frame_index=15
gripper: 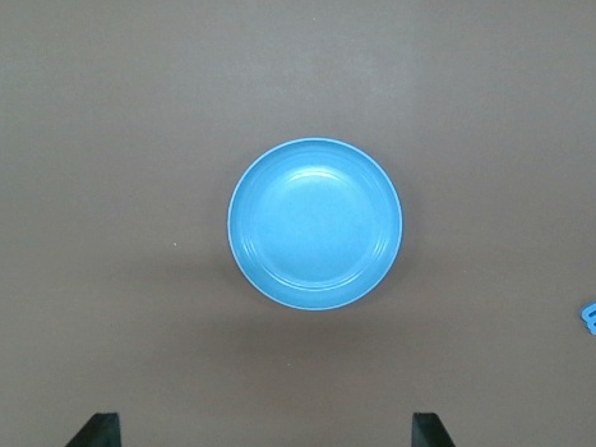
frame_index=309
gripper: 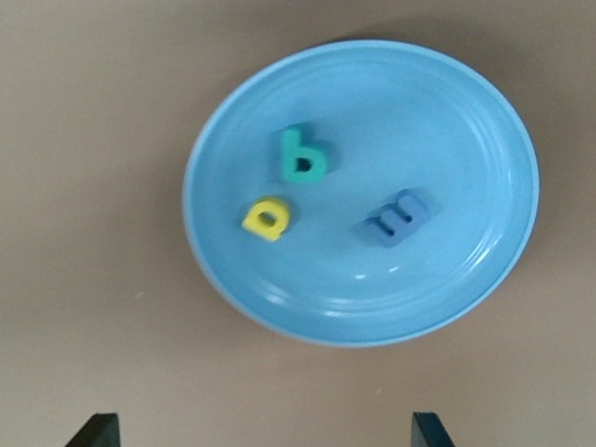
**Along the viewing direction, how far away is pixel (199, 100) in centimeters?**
Approx. 26.8 centimetres.

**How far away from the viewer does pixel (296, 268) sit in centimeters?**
Approx. 31.4 centimetres.

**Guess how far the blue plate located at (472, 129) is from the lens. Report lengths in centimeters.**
Approx. 26.3 centimetres.

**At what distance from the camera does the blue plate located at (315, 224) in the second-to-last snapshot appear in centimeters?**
Approx. 57.7 centimetres.

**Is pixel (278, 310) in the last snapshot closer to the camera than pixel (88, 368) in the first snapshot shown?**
Yes.

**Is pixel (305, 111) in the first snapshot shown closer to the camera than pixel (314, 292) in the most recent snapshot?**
No.

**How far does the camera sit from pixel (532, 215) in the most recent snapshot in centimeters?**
Approx. 27.3 centimetres.

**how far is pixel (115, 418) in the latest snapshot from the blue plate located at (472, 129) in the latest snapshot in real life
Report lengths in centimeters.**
Approx. 21.7 centimetres.

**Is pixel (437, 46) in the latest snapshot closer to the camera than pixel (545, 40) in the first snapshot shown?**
Yes.

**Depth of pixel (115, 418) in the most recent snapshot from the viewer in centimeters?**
Approx. 15.0 centimetres.

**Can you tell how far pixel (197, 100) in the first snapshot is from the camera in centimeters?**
Approx. 56.5 centimetres.

